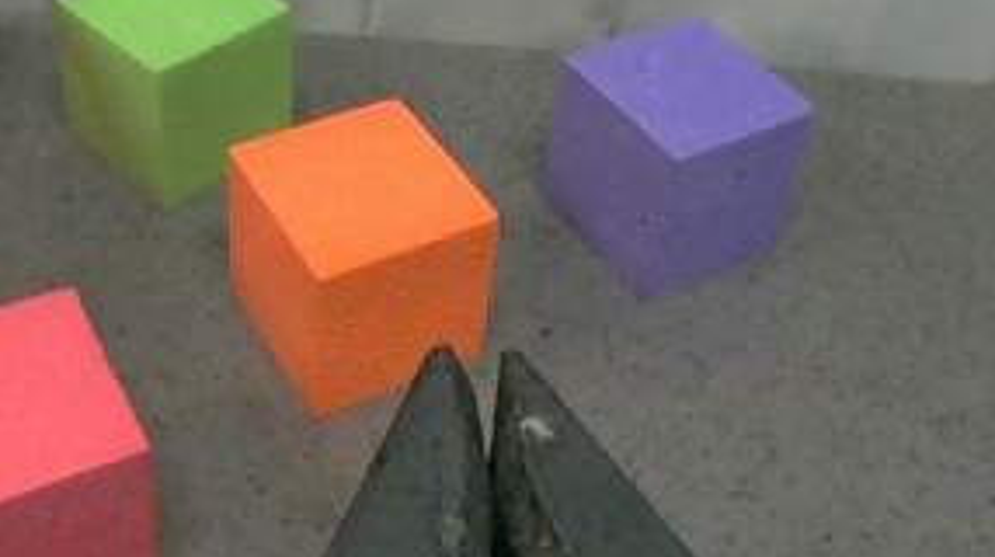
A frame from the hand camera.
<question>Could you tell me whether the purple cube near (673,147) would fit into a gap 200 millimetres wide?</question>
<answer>yes</answer>
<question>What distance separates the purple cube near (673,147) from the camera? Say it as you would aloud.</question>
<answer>four hundred twenty-seven millimetres</answer>
